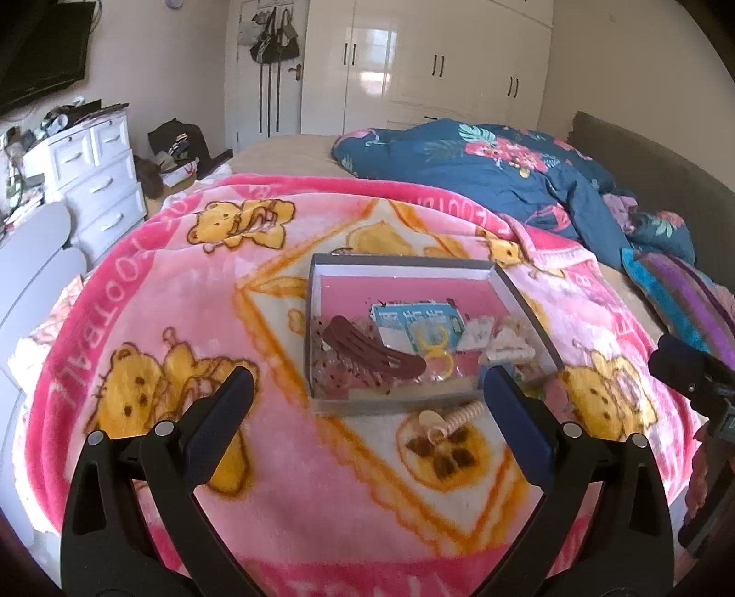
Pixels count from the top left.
Let me know the depth of pixel (273, 307). Answer in m.
=> Approximately 0.352 m.
Determine whether pixel (465, 405) is positioned farther from the camera than pixel (270, 453).
=> yes
Pixel (217, 378) and pixel (148, 348): distance (m)?
=> It's about 0.115 m.
does the camera sit more than 0.2 m from pixel (288, 294)
=> yes
So how far away from us is pixel (438, 497) in this picture (m)?
=> It's roughly 0.195 m from the lens.
Can you estimate how far pixel (270, 453) is from pixel (465, 405) (m)?
=> My estimate is 0.199 m.
In this picture, how far from the camera is pixel (217, 378) (m)?
=> Close to 0.262 m.
Range to pixel (148, 348) (m)?
=> Maybe 0.269 m.
